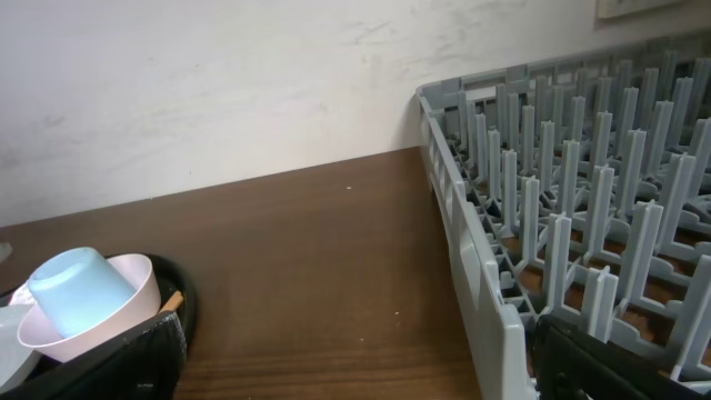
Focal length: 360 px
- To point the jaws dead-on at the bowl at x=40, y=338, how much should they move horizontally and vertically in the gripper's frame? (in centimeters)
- Left 28.4 centimetres, down 17.9 centimetres.
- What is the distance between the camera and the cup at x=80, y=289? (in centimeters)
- 32.4 centimetres.
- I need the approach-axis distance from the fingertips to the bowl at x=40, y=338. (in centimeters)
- 16.8 centimetres.
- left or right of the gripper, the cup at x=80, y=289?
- Left.
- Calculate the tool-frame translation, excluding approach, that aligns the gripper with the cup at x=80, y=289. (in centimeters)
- Left 24.8 centimetres, down 13.8 centimetres.
